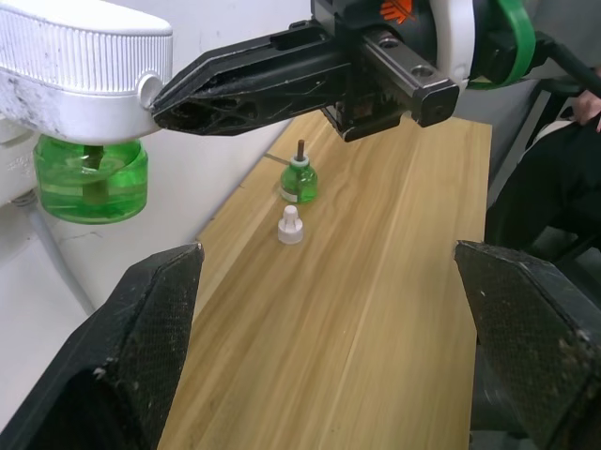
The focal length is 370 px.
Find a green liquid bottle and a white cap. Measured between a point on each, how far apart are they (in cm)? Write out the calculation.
Green liquid bottle: at (90, 179), depth ≈ 14.0 cm
White cap: at (289, 226), depth ≈ 38.3 cm
Difference in the image plane ≈ 7.3 cm
Depth difference = 38.3 − 14.0 = 24.3 cm
Total distance = √(difference in the image plane² + depth difference²) = √(7.3² + 24.3²) = 25.4 cm
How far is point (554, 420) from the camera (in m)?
0.065
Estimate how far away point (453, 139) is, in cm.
55.7
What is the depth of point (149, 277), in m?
0.074
